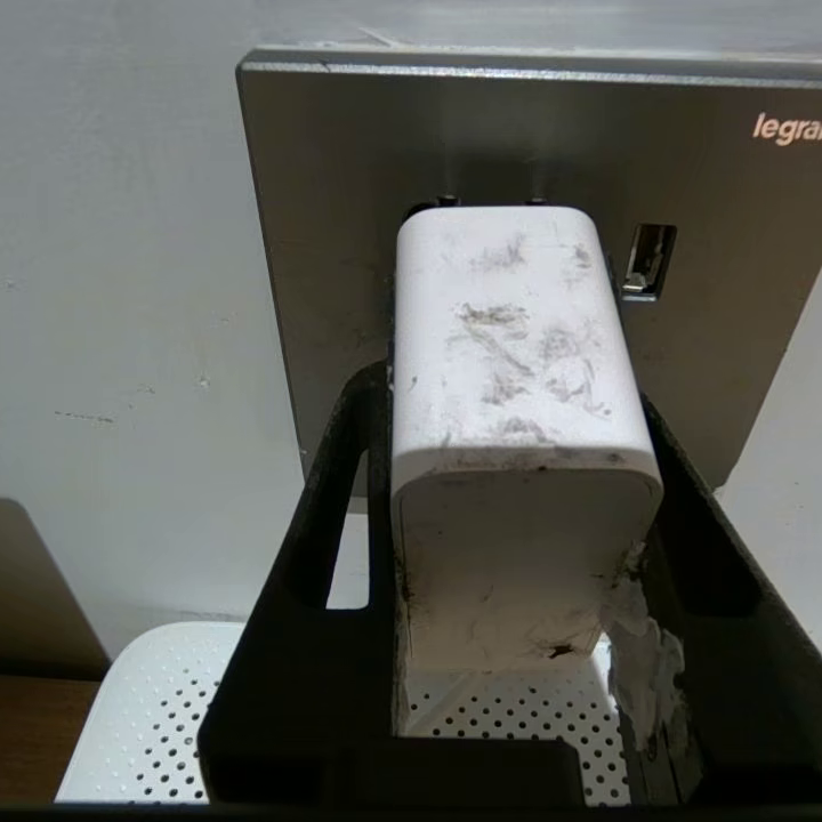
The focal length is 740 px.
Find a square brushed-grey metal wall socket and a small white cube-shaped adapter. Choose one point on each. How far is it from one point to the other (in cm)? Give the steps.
Square brushed-grey metal wall socket: at (706, 152), depth ~ 10.6 cm
Small white cube-shaped adapter: at (523, 475), depth ~ 8.8 cm
Difference across the image ~ 5.3 cm
Depth difference = 10.6 - 8.8 = 1.8 cm
Distance = sqrt(difference across the image**2 + depth difference**2) = sqrt(5.3**2 + 1.8**2) = 5.6 cm
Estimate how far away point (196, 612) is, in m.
0.226
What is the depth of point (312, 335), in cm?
13.5
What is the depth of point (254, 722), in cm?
6.9
